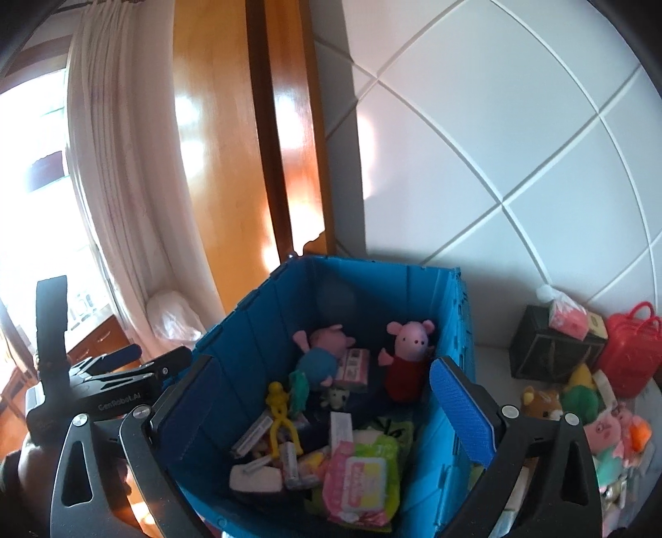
Prompt: Depth reading at pixel (336, 431), in cm? Format: JSON
Response: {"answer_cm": 39.7}

Prompt: I want to know how far pixel (417, 231) is from the camera. In cm, please. Format: JSON
Response: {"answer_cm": 60.5}

Prompt: What's nearer the camera in this picture, pixel (392, 425) or pixel (225, 191)? Format: JSON
Response: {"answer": "pixel (392, 425)"}

